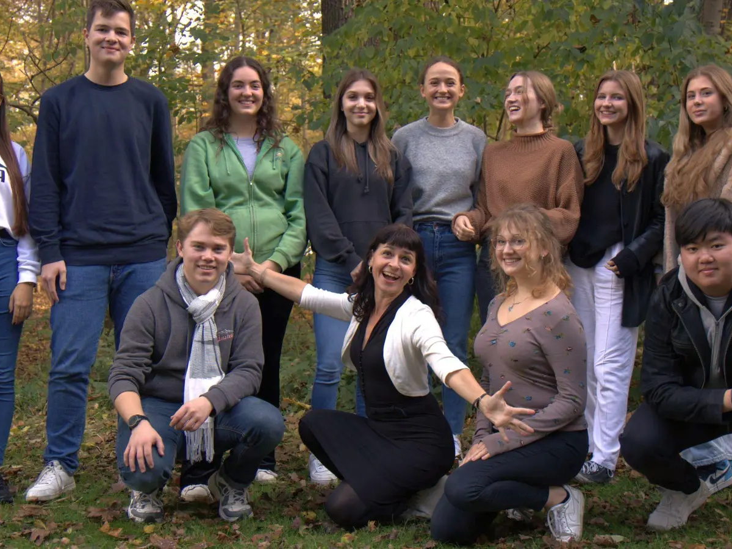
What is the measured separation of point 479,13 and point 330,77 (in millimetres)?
1293

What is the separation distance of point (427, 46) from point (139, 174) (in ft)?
9.87

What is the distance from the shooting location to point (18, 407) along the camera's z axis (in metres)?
7.25

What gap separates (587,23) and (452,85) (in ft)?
7.34

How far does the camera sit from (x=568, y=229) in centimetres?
449

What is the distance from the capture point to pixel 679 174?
427 cm

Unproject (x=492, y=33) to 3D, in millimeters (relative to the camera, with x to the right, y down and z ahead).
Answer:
(1029, -1955, 6787)

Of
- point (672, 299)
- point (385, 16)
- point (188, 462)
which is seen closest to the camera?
point (672, 299)

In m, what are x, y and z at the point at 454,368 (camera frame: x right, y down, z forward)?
(0.39, 0.42, 3.71)

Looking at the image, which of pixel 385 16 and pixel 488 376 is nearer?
pixel 488 376

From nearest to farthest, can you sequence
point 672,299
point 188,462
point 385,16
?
point 672,299, point 188,462, point 385,16

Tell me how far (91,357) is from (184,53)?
4.28 meters

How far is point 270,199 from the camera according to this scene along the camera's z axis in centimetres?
469

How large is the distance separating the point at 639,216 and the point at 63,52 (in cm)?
628

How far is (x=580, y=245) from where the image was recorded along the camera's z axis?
4.61m

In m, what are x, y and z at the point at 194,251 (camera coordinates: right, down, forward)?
(-0.83, -0.11, 4.09)

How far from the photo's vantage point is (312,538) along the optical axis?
381 centimetres

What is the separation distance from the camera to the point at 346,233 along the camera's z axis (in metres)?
4.69

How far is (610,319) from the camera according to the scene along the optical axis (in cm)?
449

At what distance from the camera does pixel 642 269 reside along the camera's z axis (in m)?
4.43

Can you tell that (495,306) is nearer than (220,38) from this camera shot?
Yes

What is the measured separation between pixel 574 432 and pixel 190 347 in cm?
185

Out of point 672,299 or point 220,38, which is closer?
point 672,299
